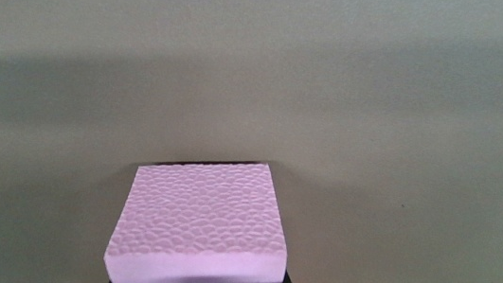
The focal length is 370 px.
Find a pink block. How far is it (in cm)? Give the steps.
Position in the image: (195, 256)
Endpoints: (105, 261), (285, 261)
Span in the image = 285 - 105 = 180 px
Real span ~ 5.8 cm
Distance from the camera = focal length * real span / span in the image = 370 * 5.8 / 180 = 11.9 cm
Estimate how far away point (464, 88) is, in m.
0.168
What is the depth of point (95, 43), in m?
0.162
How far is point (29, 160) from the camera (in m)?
0.182
